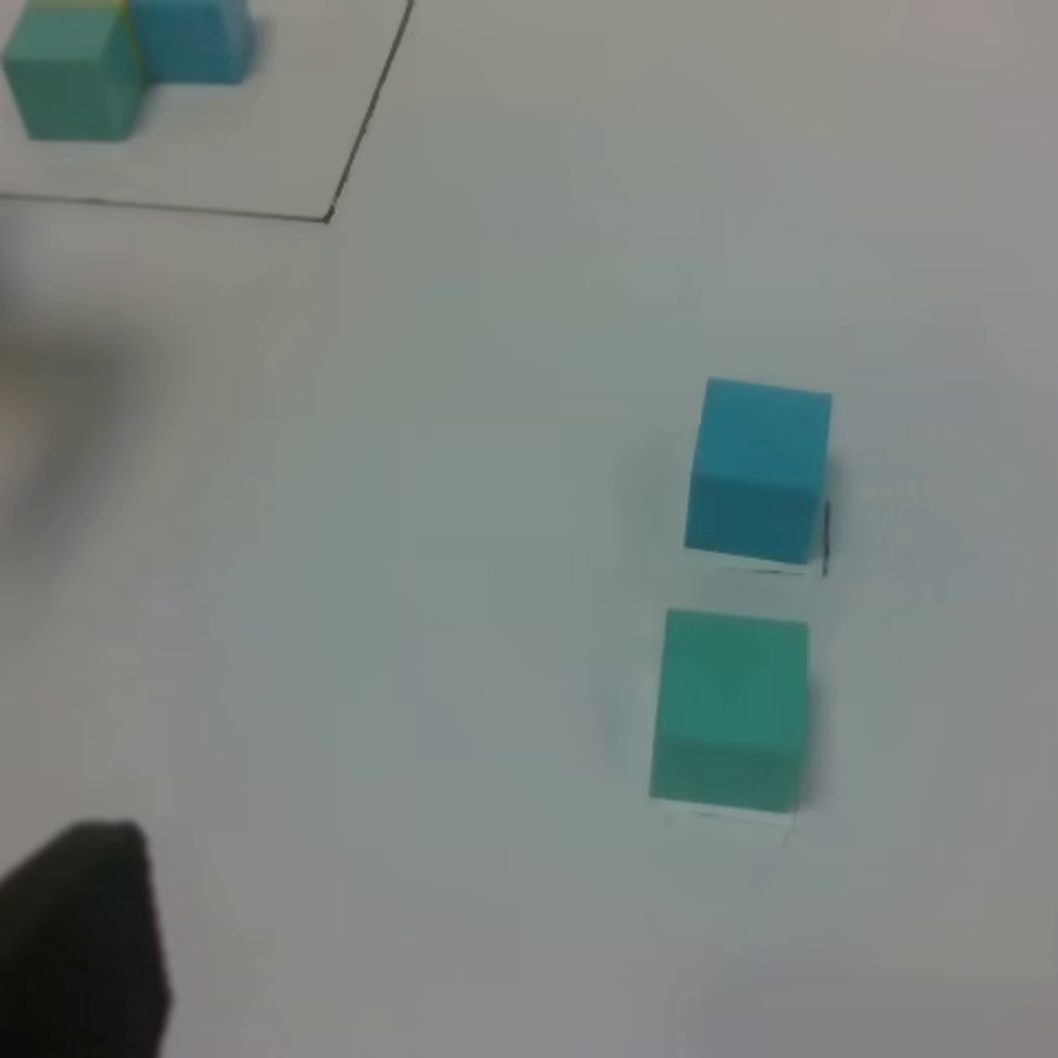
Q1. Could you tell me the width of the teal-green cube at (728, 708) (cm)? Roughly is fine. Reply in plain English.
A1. The breadth of the teal-green cube at (728, 708) is about 4cm.

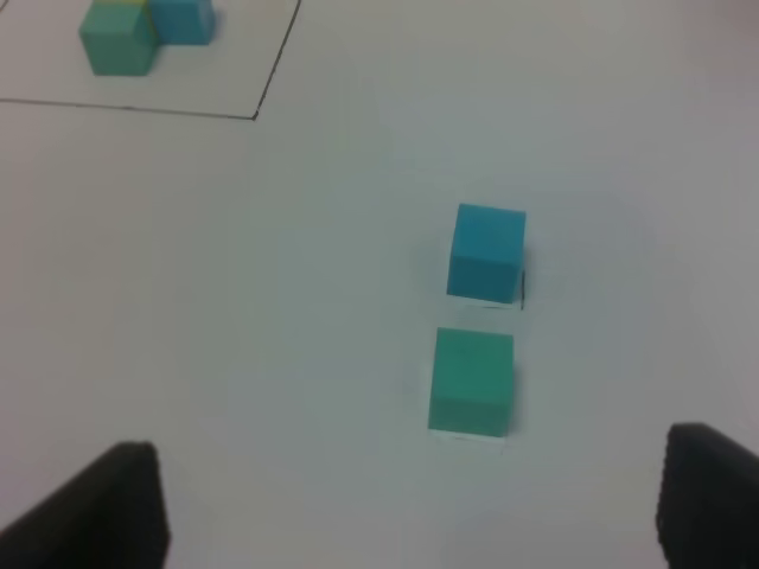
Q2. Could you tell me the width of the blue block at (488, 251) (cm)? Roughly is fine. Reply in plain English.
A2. The breadth of the blue block at (488, 251) is about 4cm.

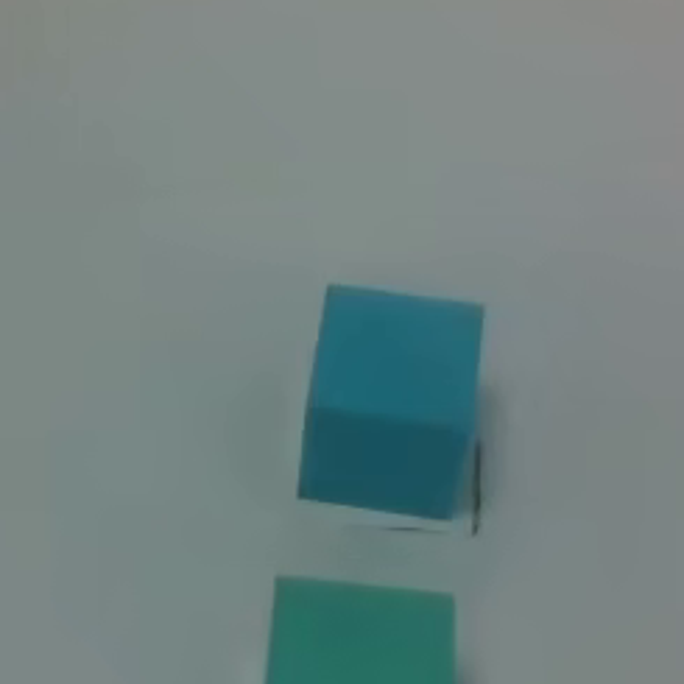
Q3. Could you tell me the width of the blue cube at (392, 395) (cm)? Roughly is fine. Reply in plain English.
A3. The breadth of the blue cube at (392, 395) is about 4cm.

